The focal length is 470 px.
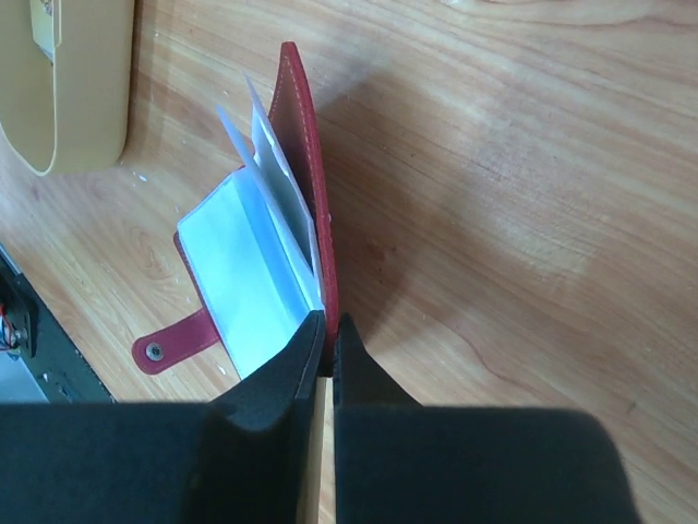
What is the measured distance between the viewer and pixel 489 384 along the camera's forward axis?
163 millimetres

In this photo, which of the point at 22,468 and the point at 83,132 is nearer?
the point at 22,468

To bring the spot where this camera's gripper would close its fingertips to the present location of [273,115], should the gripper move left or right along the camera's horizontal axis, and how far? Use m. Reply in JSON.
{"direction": "left", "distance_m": 0.020}

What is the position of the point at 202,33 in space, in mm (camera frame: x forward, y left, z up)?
(221, 70, 108)

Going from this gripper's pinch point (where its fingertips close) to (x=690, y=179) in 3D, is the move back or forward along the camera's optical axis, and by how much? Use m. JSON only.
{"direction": "back", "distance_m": 0.035}

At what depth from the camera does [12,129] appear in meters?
0.304

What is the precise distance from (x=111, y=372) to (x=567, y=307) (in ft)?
1.204

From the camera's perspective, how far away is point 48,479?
0.100 ft

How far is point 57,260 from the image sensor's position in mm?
414

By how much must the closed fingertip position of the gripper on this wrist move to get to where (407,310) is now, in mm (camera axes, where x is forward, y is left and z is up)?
(30, -28, 0)

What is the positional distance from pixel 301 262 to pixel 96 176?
244 millimetres

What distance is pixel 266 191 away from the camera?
15.5 cm

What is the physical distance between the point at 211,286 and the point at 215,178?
0.061 meters

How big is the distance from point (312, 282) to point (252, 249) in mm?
49

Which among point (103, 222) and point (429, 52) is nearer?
point (429, 52)

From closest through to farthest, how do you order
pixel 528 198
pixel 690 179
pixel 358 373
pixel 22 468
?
1. pixel 22 468
2. pixel 358 373
3. pixel 690 179
4. pixel 528 198

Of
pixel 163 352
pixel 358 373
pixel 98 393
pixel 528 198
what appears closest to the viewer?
pixel 358 373

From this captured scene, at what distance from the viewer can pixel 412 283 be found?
174 millimetres

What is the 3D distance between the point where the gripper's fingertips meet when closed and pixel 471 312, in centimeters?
4.9

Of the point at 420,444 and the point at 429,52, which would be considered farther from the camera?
the point at 429,52

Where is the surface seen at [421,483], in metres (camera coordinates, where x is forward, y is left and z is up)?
(0.030, -0.005, -0.014)

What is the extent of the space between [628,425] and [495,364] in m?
0.042

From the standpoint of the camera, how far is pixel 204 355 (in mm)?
283

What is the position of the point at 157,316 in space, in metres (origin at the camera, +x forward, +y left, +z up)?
(0.311, 0.127, -0.036)

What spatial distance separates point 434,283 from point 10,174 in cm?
46.3

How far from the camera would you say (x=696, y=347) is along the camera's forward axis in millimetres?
121

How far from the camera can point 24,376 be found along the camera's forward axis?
0.560 m
